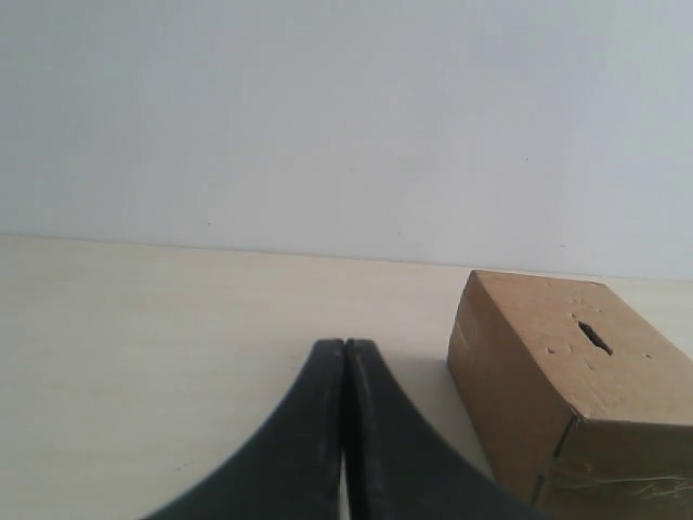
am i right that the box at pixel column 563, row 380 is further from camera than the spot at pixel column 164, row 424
no

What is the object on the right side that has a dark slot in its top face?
It is a cardboard box.

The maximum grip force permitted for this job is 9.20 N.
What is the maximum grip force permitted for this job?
9.20 N

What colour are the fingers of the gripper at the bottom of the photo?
The gripper fingers are black.

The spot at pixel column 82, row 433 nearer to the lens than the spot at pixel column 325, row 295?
yes

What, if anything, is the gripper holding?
The gripper does not appear to be holding anything.

